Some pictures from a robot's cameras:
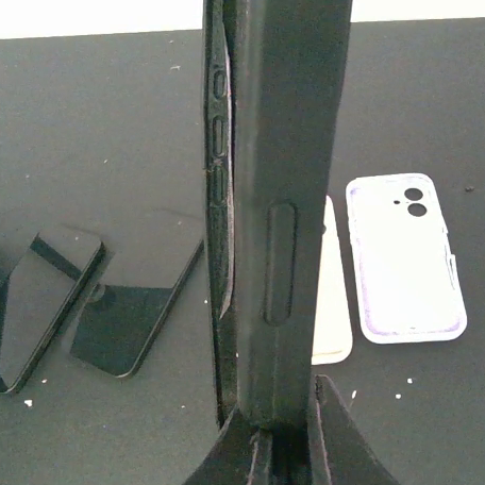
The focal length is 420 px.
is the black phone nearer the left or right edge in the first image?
left
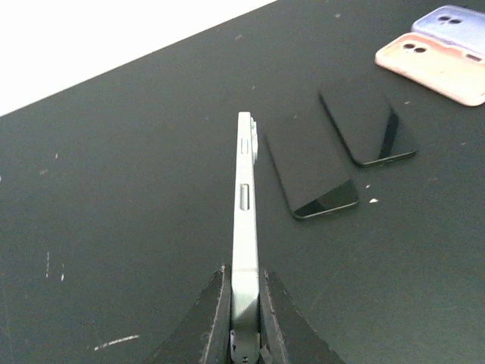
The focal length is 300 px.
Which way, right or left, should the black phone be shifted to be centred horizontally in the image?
left
